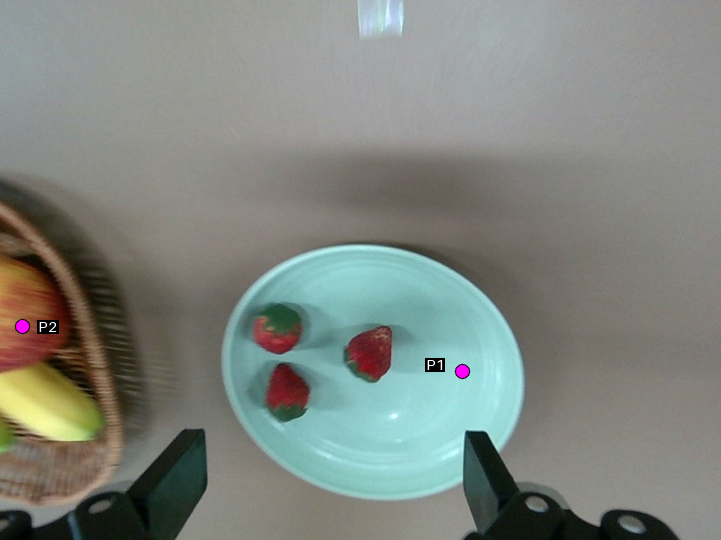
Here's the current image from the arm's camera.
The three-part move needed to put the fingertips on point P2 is 20.2 cm to the left, 2.1 cm up and 10.6 cm forward.
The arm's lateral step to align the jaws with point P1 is 7.7 cm to the right.
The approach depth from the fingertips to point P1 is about 13.3 cm.
